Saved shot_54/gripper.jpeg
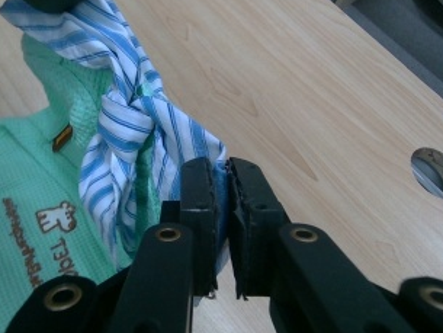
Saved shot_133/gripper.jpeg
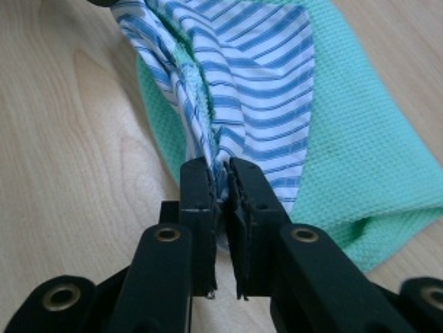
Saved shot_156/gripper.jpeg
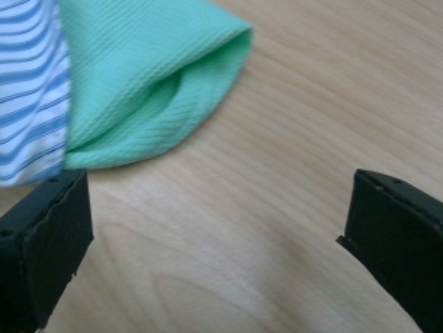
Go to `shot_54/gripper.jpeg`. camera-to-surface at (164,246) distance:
6.4 centimeters
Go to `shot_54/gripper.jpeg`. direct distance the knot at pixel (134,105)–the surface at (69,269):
13.4 centimeters
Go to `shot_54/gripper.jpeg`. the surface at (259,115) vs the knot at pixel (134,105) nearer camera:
The knot at pixel (134,105)
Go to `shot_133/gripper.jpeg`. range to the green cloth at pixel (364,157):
13.1 centimeters
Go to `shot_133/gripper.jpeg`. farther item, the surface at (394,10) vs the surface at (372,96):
The surface at (394,10)
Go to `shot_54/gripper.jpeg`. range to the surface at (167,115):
9.2 centimeters
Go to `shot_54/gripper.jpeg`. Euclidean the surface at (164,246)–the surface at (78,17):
10.0 centimeters
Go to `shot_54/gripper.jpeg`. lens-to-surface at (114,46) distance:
10.0 centimeters
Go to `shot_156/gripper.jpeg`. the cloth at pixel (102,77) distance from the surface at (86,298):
8.7 centimeters
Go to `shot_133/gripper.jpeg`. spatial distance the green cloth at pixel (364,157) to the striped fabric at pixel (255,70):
6.0 centimeters
